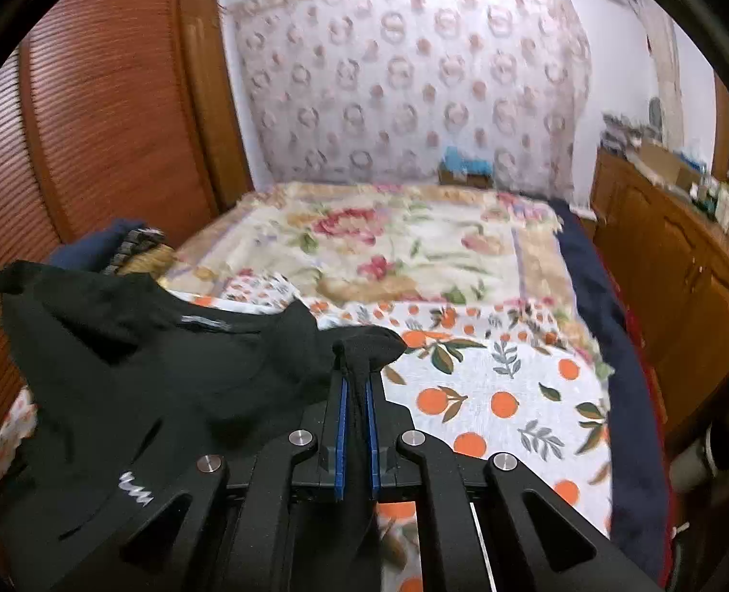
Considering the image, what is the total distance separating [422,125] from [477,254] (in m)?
1.231

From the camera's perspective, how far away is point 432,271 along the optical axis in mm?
781

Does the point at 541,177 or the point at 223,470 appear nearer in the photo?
the point at 223,470

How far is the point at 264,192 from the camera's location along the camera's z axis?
52.72 inches

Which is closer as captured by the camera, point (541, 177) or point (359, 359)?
point (359, 359)

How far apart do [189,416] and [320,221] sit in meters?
0.948

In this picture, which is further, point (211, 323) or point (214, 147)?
point (214, 147)

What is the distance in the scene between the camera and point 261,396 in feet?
0.665

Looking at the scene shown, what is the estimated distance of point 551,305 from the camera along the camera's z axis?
63.9 centimetres

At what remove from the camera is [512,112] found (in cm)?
139.4

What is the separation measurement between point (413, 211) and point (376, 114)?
1.029m

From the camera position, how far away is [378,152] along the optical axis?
72.13 inches

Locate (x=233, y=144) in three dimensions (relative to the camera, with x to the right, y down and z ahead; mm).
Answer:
(-918, -1087, 1820)

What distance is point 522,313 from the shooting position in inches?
23.76

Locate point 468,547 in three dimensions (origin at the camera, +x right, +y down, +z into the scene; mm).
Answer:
(21, 50, 42)

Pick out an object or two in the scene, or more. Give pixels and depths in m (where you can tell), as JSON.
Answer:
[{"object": "T-shirt", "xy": [141, 362]}, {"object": "orange-print sheet", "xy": [491, 401], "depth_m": 0.204}]

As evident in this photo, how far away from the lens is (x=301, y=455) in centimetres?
7.5

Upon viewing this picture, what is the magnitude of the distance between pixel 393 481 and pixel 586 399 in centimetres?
21.5
